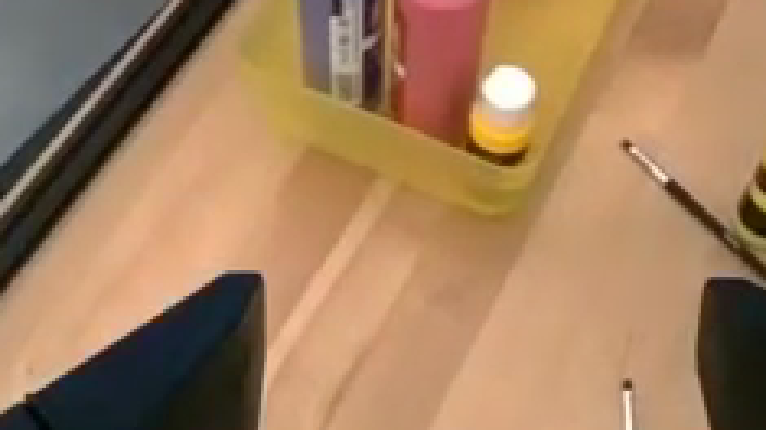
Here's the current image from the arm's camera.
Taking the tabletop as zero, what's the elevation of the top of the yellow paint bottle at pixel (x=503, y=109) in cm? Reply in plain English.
Measured up from the tabletop, the highest point of the yellow paint bottle at pixel (x=503, y=109) is at 10.0 centimeters.
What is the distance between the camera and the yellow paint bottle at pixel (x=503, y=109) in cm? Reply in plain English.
The depth at the yellow paint bottle at pixel (x=503, y=109) is 53.4 centimeters.
